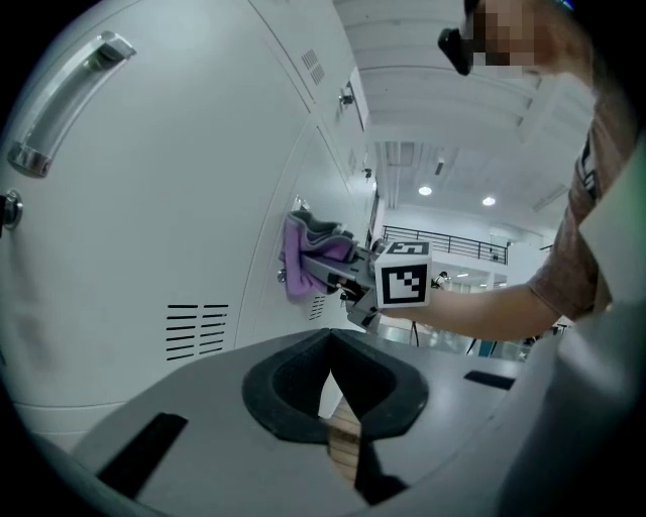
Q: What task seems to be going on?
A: Handling cloth at a locker with grippers.
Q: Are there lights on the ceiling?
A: Yes, there are lit round lights on the ceiling.
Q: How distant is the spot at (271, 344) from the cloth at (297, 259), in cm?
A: roughly 16.4 cm
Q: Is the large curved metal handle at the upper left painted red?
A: No, the handle is shiny silver.
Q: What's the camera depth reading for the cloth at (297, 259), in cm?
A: roughly 23.6 cm
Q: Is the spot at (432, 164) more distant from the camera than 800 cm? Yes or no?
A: no
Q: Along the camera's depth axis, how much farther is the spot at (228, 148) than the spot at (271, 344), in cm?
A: roughly 3.5 cm
